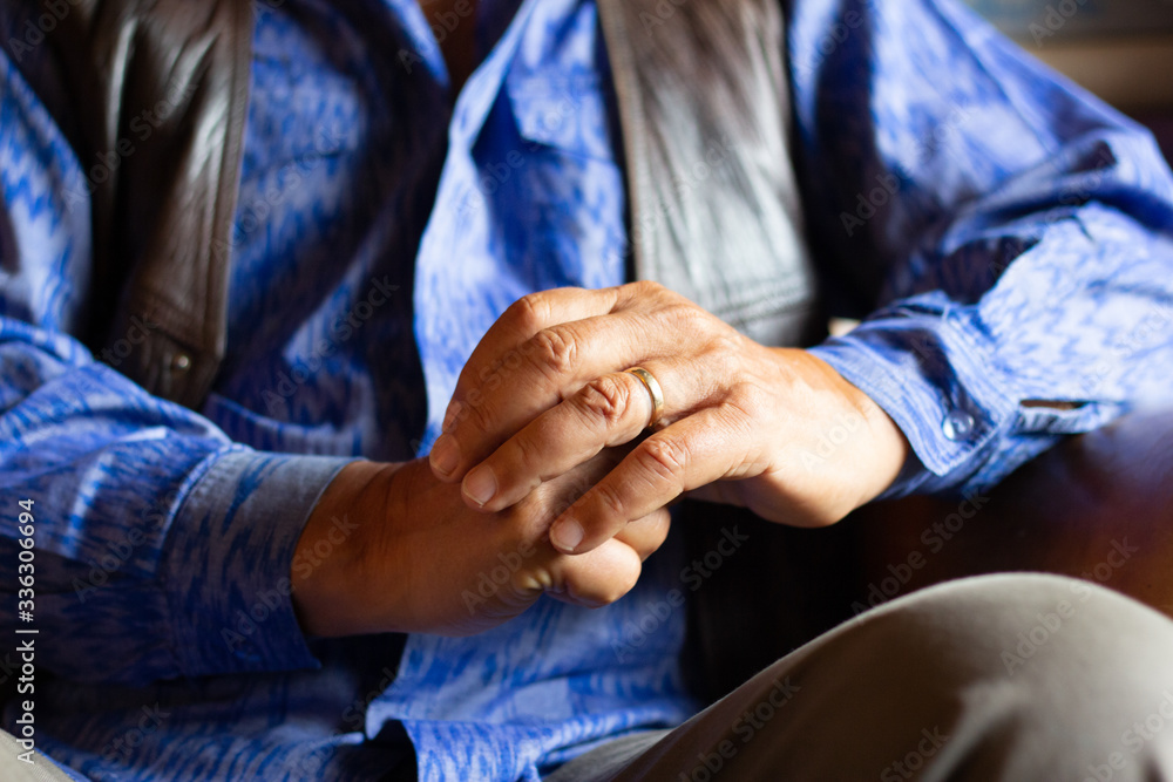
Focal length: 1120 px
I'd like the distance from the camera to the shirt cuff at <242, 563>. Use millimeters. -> roughly 493 mm
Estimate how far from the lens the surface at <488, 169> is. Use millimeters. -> roughly 636 mm
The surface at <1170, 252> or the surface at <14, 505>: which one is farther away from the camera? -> the surface at <1170, 252>
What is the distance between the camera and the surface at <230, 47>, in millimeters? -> roughly 630 mm
